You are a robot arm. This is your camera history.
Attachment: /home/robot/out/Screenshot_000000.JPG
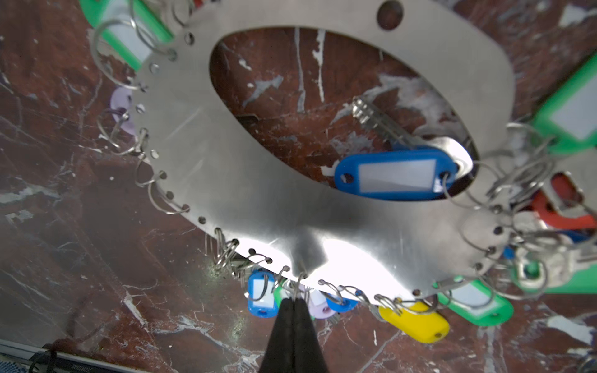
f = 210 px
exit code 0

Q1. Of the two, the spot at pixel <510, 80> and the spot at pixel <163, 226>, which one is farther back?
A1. the spot at pixel <163, 226>

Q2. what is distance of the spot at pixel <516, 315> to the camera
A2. 4.6 inches

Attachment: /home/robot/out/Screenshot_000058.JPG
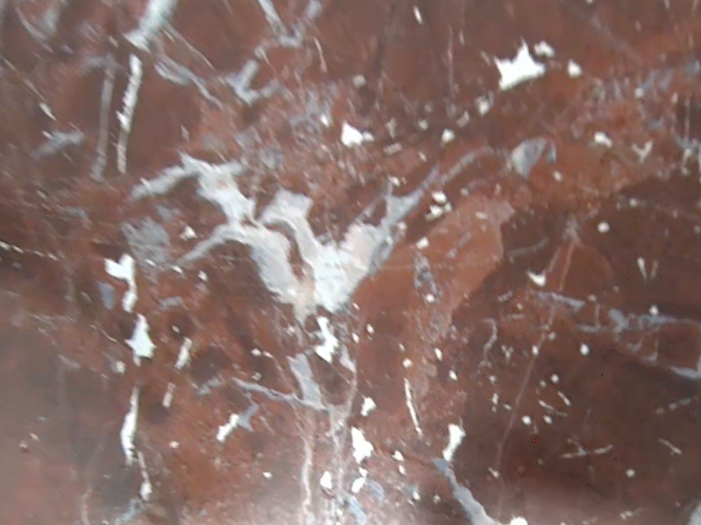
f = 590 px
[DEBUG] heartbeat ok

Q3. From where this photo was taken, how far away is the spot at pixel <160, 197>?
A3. 8.0 inches

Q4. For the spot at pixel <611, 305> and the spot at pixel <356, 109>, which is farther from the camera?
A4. the spot at pixel <356, 109>

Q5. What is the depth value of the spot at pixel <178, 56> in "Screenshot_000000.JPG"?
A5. 3.4 inches

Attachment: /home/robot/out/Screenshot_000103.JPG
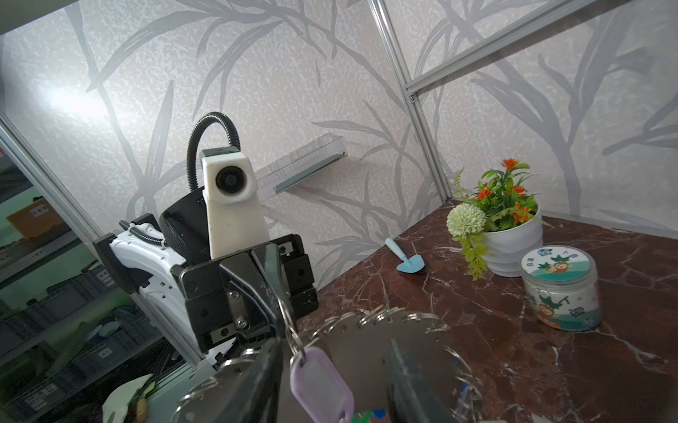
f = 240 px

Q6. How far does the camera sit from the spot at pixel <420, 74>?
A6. 29.5 inches

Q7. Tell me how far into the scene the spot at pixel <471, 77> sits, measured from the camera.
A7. 23.9 inches

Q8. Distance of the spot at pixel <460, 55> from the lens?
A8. 23.0 inches

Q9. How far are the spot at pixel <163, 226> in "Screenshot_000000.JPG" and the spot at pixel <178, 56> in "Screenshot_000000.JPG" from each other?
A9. 4.1 inches

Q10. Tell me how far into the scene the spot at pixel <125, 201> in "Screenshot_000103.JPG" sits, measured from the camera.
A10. 26.6 inches

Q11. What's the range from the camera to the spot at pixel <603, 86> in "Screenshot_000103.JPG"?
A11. 16.0 inches

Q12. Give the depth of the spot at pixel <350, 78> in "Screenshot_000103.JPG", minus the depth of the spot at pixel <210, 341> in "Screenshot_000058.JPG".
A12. 22.9 inches

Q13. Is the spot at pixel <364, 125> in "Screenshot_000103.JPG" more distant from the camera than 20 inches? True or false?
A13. true

